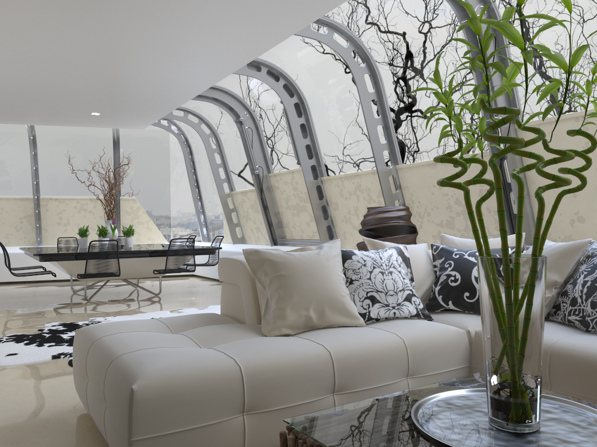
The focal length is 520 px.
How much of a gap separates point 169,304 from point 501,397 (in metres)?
6.12

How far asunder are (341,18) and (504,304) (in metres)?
4.60

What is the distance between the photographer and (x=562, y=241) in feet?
14.9

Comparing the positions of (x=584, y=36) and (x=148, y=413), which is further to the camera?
(x=584, y=36)

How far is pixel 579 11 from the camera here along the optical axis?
392cm

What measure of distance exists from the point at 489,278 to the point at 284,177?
6.66m

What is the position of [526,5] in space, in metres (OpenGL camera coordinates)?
(1.86, 1.78, -4.22)

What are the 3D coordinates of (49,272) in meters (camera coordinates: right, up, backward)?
(-3.41, -0.67, -7.07)

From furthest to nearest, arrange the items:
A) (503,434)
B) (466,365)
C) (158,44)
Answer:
(158,44)
(466,365)
(503,434)

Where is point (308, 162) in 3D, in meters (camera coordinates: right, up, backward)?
(0.14, 0.85, -7.23)

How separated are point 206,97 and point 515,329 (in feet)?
23.8

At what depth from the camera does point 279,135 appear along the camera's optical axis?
8.00 m

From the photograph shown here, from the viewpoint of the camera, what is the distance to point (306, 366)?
2308mm

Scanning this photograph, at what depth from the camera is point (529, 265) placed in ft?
4.92

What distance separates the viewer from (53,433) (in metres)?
2.64

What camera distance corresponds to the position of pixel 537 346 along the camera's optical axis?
1521mm

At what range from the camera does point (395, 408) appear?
1733 mm

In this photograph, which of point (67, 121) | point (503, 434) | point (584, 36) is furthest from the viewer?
point (67, 121)

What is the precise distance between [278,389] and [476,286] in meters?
1.53

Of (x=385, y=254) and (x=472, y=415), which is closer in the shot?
(x=472, y=415)

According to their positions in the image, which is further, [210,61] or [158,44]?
[210,61]

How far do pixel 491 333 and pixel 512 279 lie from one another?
0.18 m

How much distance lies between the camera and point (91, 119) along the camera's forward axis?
8.69 m
